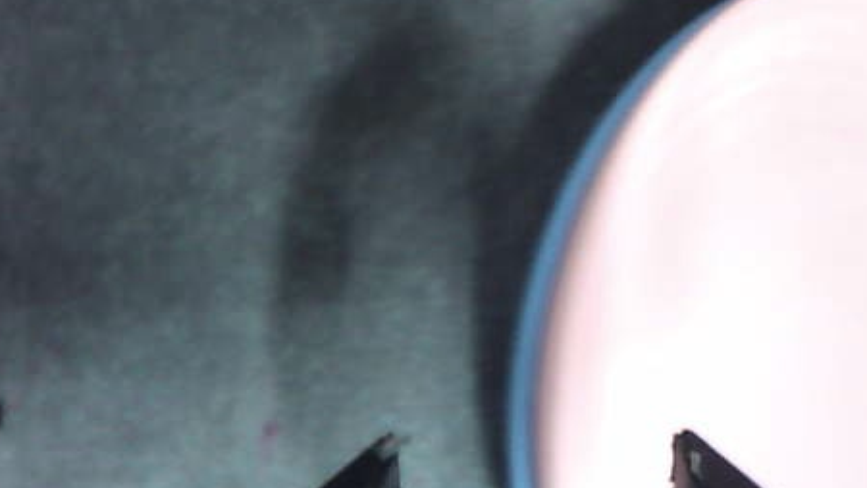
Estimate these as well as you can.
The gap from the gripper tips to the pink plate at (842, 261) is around 14 cm.
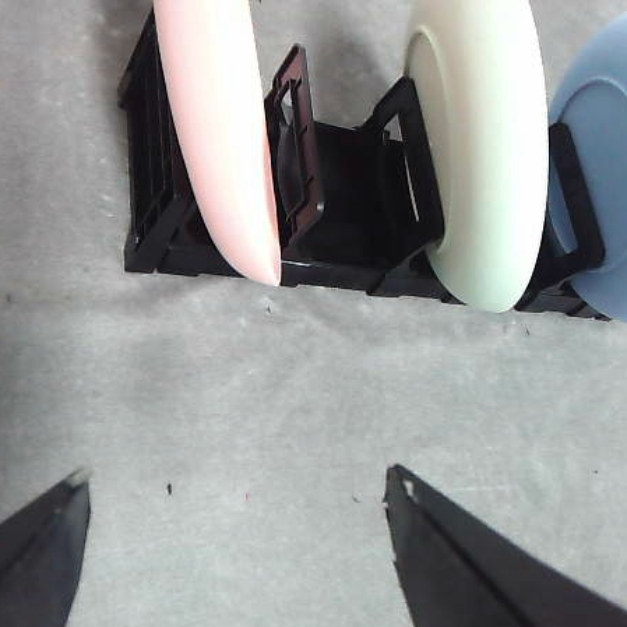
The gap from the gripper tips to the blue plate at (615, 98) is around 38 cm.
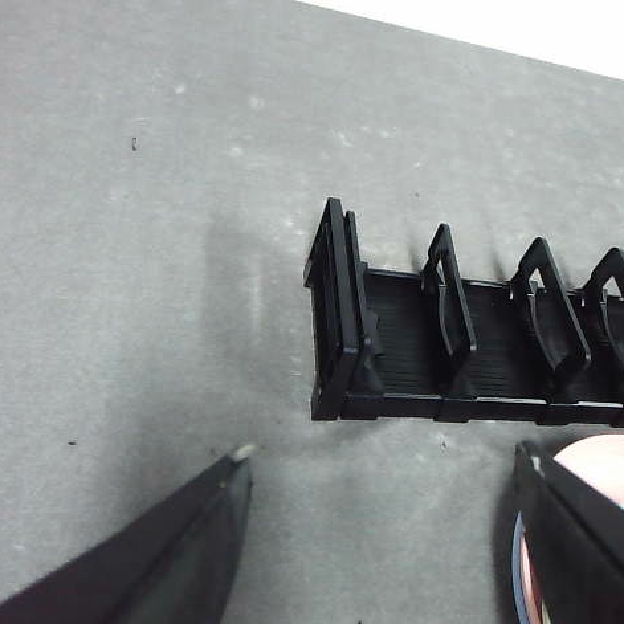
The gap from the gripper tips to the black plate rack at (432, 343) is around 31 cm.
